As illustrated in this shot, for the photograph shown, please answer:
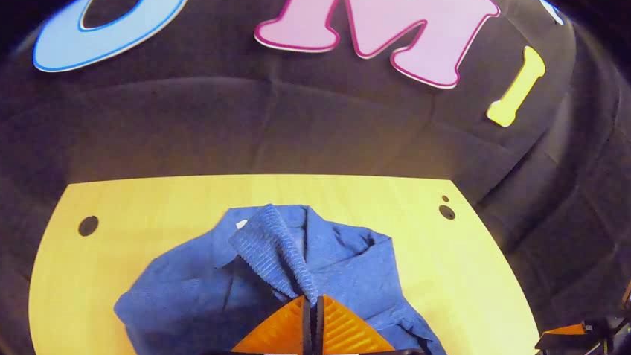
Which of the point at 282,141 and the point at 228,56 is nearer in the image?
the point at 228,56

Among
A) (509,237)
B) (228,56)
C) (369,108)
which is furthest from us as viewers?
(509,237)

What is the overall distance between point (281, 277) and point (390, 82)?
344 millimetres

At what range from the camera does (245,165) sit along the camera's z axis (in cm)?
45.8

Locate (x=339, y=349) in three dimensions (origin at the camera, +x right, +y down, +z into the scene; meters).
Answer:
(0.010, 0.077, 0.071)

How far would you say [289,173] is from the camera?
19.62 inches

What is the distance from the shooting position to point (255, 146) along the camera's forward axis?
16.48 inches

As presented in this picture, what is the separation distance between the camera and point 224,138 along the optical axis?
387 millimetres

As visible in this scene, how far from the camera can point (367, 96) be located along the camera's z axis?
358 millimetres

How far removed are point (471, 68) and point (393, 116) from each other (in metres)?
0.19

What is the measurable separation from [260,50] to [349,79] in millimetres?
136

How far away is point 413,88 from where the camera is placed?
346 mm

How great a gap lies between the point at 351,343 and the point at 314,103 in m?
0.35

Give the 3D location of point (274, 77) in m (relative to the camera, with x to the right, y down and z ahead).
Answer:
(-0.055, -0.163, 0.307)

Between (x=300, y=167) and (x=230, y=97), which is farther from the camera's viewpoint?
(x=300, y=167)

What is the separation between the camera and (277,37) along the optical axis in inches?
10.08

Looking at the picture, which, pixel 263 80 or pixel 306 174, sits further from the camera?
pixel 306 174

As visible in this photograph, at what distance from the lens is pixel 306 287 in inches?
5.12

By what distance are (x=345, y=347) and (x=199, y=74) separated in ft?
1.19

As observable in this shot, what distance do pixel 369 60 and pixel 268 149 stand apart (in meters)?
0.25

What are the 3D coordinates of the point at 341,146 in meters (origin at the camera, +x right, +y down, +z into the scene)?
(0.049, -0.069, 0.449)

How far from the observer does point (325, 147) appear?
17.56 inches

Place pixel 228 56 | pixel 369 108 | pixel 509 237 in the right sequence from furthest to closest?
pixel 509 237 → pixel 369 108 → pixel 228 56
